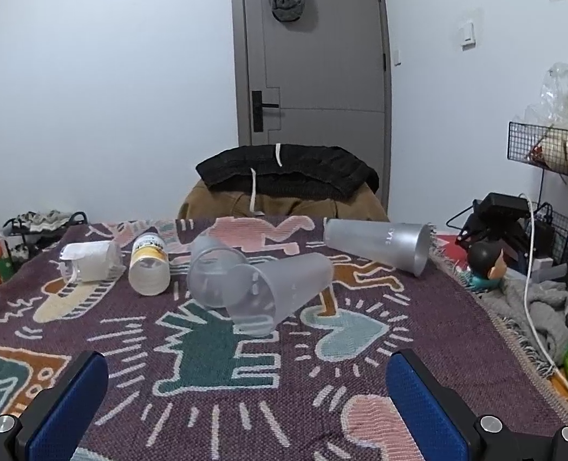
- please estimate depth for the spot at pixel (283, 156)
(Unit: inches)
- ~36.4in
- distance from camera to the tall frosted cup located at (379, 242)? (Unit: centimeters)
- ~54.6cm
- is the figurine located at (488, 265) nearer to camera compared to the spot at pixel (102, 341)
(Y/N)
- N
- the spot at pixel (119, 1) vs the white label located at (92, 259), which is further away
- the spot at pixel (119, 1)
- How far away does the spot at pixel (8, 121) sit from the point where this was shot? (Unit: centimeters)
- ~163.9cm
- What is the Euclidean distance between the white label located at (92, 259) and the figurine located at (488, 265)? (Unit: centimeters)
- ~62.6cm
